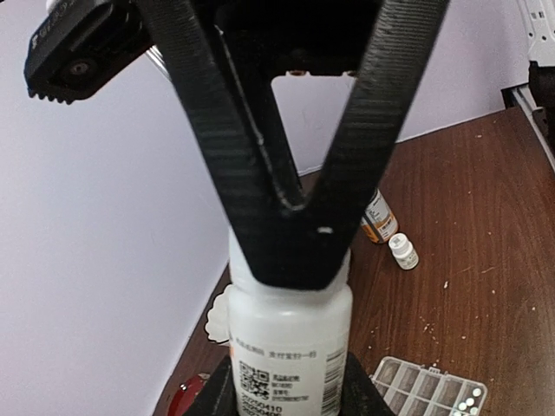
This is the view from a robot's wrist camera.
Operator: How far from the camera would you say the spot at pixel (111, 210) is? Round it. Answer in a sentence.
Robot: Looking through the camera, the spot at pixel (111, 210) is about 56 cm away.
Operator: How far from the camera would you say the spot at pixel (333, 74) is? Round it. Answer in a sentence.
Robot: Looking through the camera, the spot at pixel (333, 74) is about 9 cm away.
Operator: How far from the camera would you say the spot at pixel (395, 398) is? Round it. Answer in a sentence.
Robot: Looking through the camera, the spot at pixel (395, 398) is about 26 cm away.
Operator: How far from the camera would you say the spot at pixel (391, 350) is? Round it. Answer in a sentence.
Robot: Looking through the camera, the spot at pixel (391, 350) is about 31 cm away.
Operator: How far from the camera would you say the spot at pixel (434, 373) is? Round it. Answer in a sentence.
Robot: Looking through the camera, the spot at pixel (434, 373) is about 25 cm away.
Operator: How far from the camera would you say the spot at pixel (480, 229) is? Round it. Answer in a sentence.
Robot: Looking through the camera, the spot at pixel (480, 229) is about 34 cm away.
